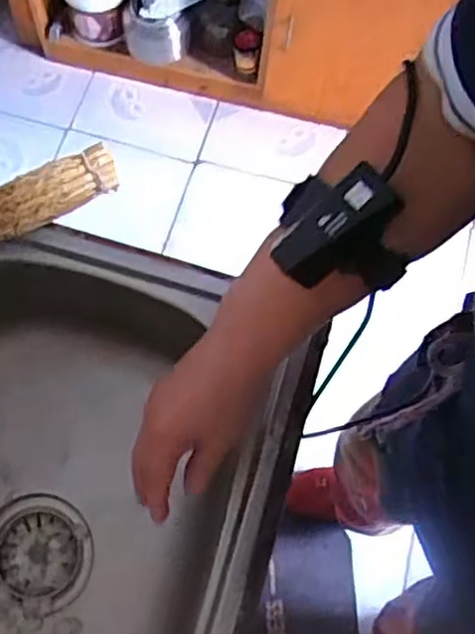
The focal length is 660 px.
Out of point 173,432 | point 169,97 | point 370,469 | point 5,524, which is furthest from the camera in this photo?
point 169,97

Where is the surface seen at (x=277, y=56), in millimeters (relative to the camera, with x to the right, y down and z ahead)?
(69, -476, 1233)

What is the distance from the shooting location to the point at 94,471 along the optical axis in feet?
2.096

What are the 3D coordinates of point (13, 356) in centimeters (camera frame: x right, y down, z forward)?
(-21.7, 3.9, 61.9)

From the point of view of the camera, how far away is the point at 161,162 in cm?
140.9

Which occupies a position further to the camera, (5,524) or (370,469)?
(370,469)

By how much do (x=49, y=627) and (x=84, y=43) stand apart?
3.893ft

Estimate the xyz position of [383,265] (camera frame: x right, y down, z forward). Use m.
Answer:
(0.085, -0.030, 0.406)

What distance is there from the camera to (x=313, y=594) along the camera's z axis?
43.52 inches

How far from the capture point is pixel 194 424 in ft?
1.393

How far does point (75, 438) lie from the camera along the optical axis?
0.638m

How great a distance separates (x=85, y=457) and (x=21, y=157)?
911 millimetres

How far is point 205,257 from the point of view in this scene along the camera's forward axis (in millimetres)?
1330

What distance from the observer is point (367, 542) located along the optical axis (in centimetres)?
112.0

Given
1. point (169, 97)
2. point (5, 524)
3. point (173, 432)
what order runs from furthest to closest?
point (169, 97) > point (5, 524) > point (173, 432)

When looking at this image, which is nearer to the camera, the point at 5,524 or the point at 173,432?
the point at 173,432

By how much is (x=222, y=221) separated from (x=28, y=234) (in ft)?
2.709

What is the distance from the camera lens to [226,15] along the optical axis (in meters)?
1.333

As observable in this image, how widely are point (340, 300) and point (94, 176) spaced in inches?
9.62

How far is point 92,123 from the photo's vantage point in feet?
4.660

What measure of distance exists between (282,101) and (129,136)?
1.083 feet

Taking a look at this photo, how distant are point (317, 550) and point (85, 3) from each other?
1117mm
